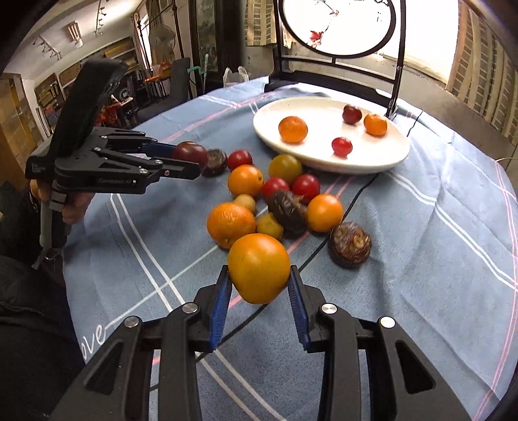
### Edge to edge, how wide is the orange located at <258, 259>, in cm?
3.5 cm

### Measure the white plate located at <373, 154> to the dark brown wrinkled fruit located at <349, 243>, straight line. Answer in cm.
18.3 cm

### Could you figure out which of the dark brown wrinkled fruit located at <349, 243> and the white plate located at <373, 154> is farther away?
the white plate

